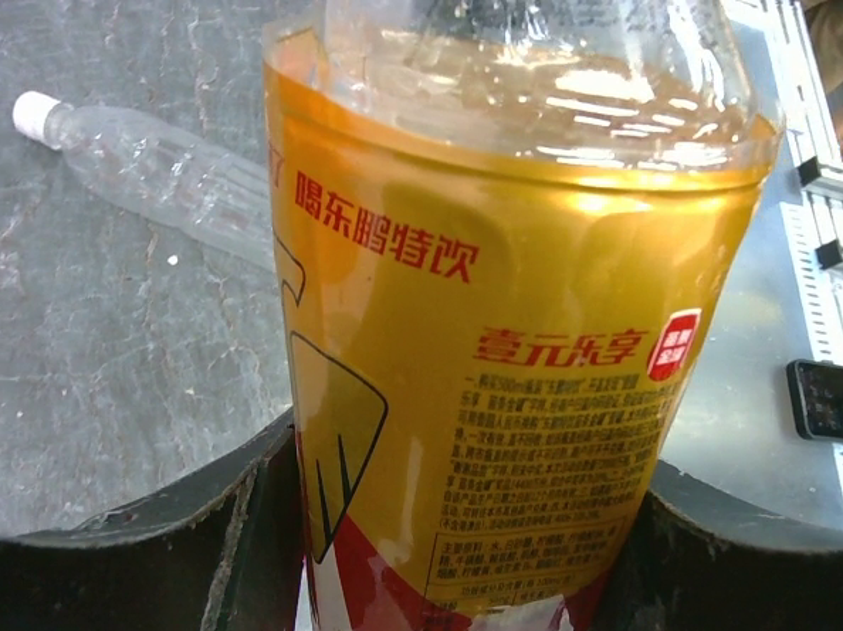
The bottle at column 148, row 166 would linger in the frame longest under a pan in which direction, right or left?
Left

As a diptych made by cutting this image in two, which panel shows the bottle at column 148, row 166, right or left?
Left

